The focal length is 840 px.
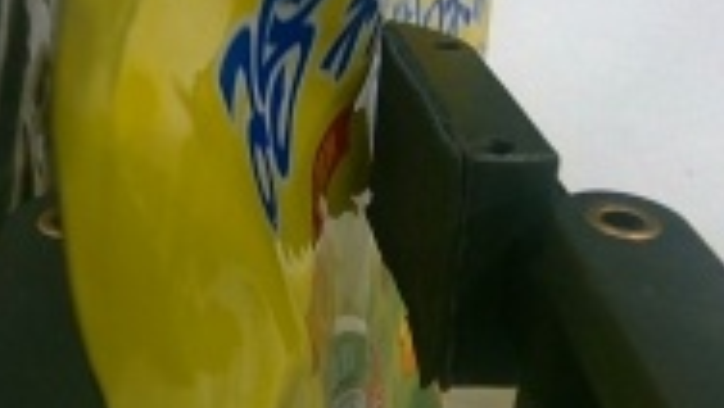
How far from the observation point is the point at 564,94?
0.31 metres

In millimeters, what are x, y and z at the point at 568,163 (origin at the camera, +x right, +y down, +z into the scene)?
(67, -14, 286)

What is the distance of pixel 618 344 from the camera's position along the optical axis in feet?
0.21

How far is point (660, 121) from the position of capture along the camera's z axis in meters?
0.31

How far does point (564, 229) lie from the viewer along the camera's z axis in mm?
77

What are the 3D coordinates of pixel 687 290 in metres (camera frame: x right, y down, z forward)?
(0.025, 0.007, 0.070)

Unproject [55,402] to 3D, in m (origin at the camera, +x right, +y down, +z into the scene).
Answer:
(-0.021, 0.014, 0.057)

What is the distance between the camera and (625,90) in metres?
0.32

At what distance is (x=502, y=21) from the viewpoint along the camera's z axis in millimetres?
347

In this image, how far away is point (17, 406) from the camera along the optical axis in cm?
5.6

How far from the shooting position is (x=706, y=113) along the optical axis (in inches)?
12.36

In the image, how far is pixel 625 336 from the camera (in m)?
0.07
